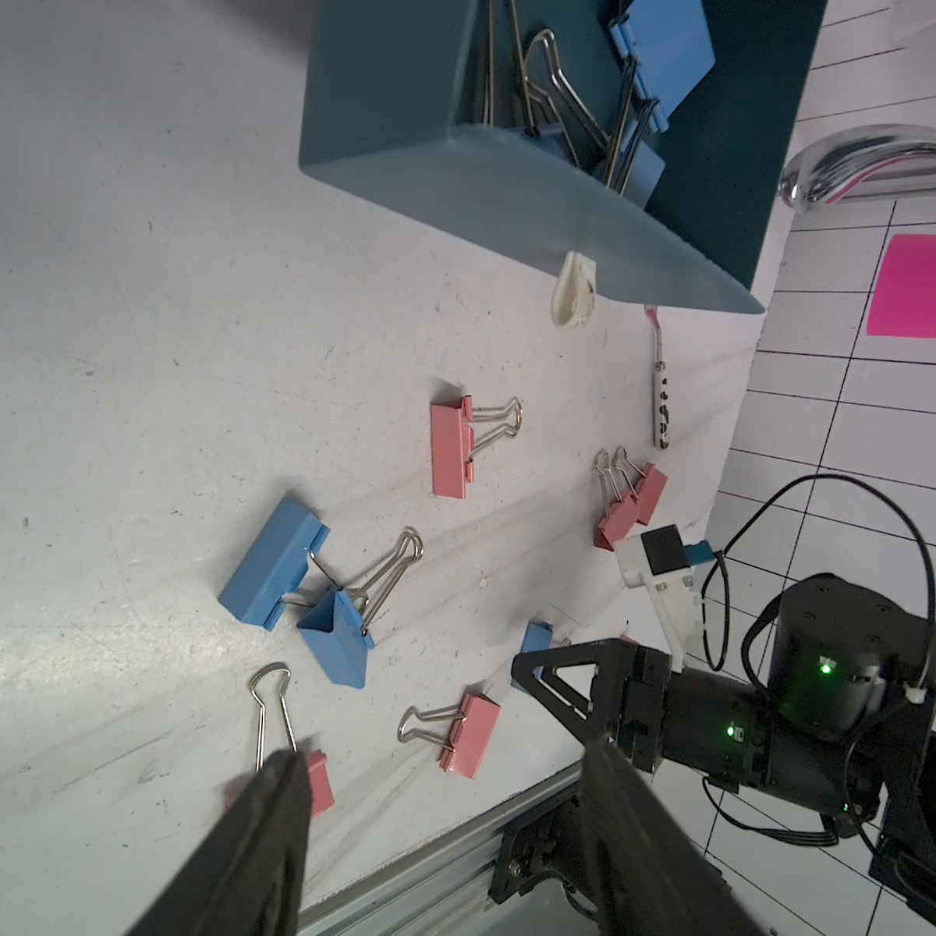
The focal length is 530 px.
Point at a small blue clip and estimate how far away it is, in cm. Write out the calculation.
Pixel: (272, 570)
Edge pixels: (249, 550), (300, 581)
Size in the image = √((300 - 249)² + (581 - 550)²) = 60 px
Physical size ≈ 2.7 cm
Distance from the camera = focal length × physical size / size in the image = 530 × 2.7 / 60 = 23.9 cm
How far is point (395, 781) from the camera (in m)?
0.35
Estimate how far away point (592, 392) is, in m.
0.42
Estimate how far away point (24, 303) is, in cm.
16.2
